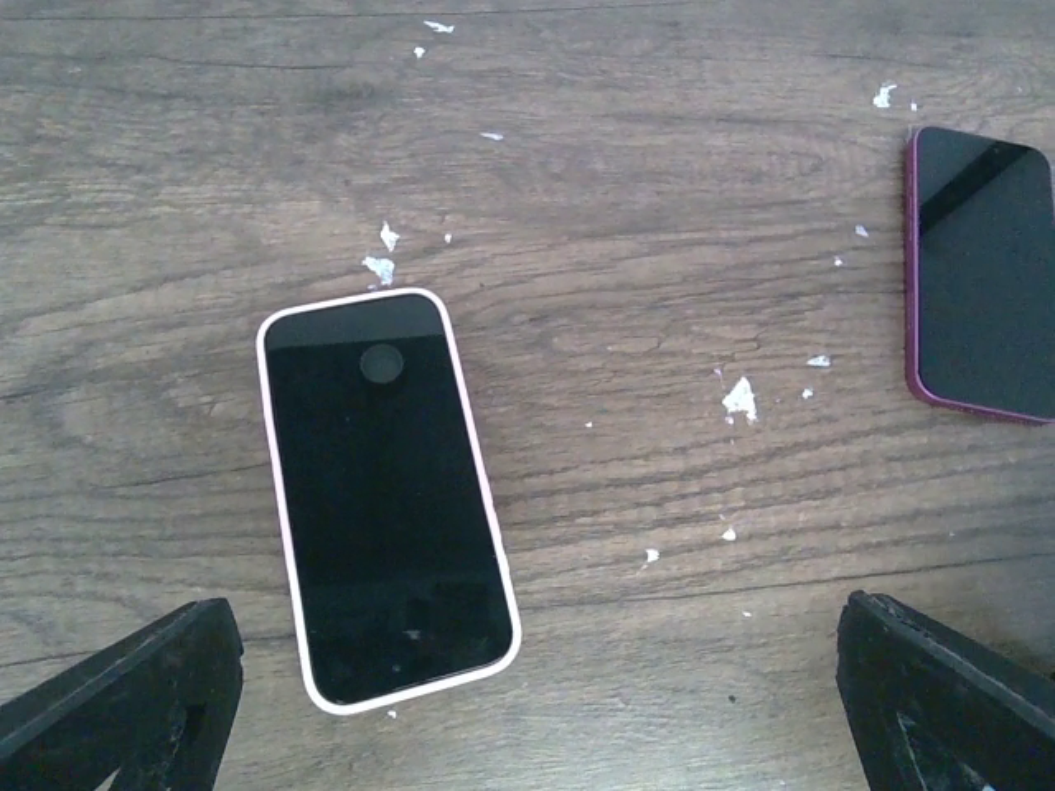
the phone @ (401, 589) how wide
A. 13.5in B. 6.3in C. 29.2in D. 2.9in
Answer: D. 2.9in
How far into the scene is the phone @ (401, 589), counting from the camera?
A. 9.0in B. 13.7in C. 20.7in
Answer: A. 9.0in
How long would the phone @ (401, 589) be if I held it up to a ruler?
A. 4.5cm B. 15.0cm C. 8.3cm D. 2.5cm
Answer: B. 15.0cm
